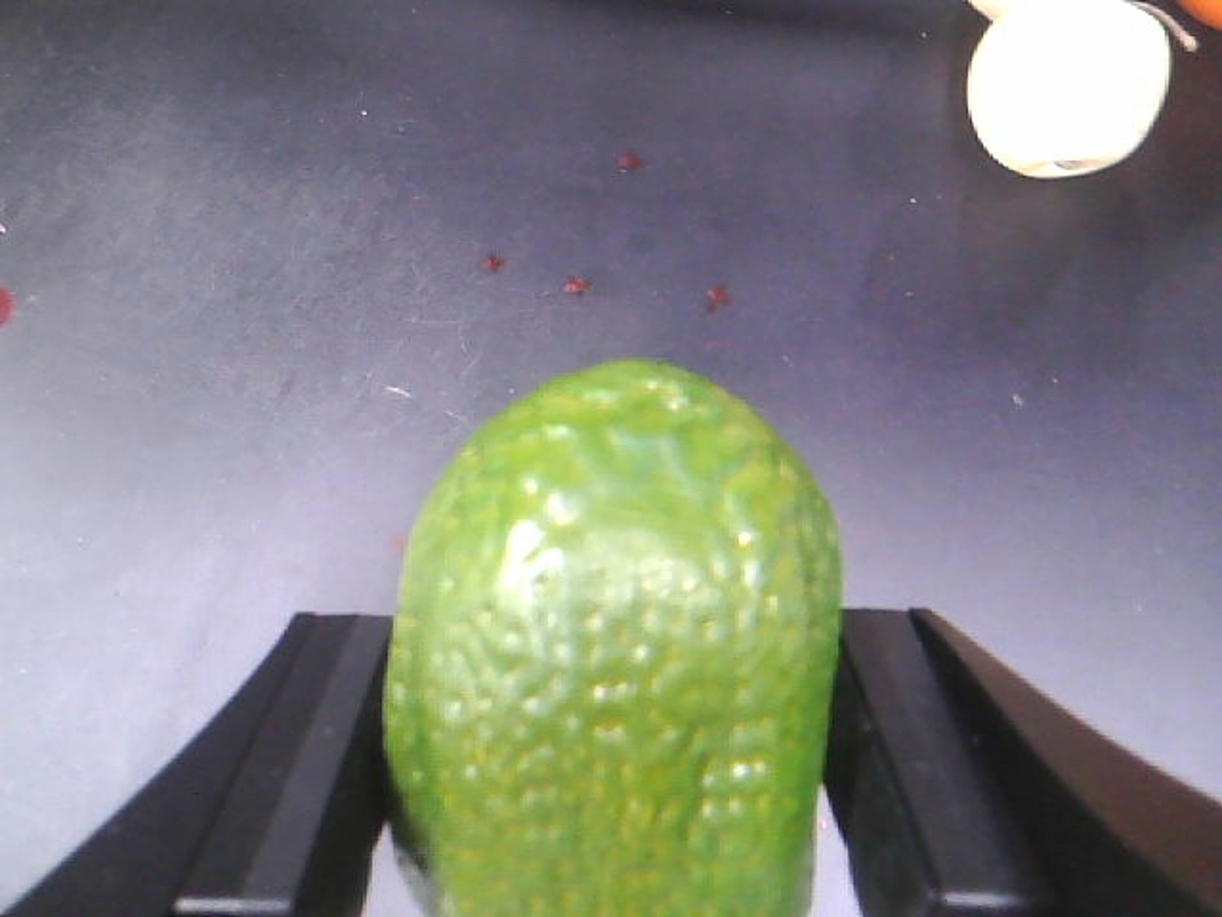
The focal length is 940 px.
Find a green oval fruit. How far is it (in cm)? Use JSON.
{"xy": [617, 625], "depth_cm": 8.9}
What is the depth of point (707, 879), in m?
0.094
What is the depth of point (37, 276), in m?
0.538
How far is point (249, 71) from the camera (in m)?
0.568
